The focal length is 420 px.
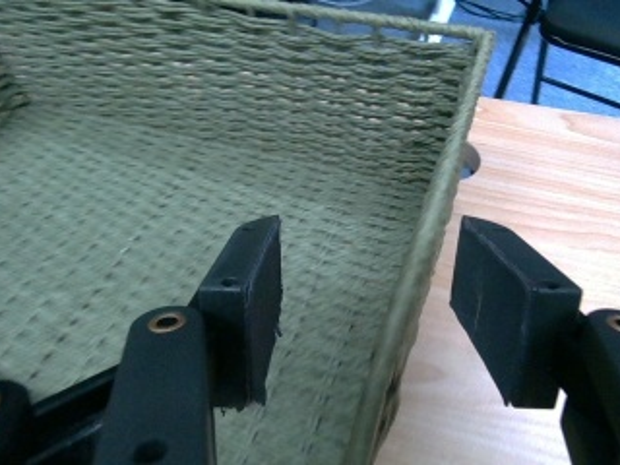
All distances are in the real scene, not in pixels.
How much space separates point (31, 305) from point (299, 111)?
20.1 centimetres

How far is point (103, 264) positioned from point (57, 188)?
8.8 cm

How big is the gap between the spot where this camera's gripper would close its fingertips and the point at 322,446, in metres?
0.123

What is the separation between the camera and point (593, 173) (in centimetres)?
29.1

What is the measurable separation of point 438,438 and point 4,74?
41.3 cm

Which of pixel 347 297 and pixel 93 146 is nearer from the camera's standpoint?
pixel 347 297

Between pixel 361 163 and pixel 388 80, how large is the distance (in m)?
0.065

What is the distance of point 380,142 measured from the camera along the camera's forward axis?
0.901 feet

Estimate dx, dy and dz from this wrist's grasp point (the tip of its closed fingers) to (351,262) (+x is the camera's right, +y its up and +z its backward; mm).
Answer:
(12, -12, -143)

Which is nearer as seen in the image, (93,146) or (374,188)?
(374,188)

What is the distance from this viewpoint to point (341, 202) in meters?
0.285

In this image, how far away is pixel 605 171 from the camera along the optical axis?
0.291 metres

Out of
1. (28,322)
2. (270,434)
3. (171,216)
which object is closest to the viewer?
(270,434)

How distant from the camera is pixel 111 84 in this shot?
12.90 inches

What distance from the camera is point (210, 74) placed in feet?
0.943

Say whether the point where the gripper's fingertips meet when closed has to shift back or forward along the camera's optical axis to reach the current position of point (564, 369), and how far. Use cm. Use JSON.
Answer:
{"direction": "back", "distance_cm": 3.9}

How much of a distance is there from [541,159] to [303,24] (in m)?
0.197

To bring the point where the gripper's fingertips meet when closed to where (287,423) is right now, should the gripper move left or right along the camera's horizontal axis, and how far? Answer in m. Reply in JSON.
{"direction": "left", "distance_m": 0.024}

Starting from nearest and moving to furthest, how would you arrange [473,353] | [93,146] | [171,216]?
[473,353]
[171,216]
[93,146]

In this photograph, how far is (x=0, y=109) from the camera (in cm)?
35.4

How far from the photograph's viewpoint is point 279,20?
242mm

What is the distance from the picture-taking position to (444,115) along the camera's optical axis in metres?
0.244

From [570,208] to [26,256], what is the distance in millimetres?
357

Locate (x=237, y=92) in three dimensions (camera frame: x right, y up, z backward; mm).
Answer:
(-49, 96, -289)

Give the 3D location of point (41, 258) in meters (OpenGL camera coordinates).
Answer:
(-0.170, -0.017, -0.273)

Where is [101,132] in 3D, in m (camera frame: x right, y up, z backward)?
(-0.168, 0.081, -0.346)

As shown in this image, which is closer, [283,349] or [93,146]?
[283,349]
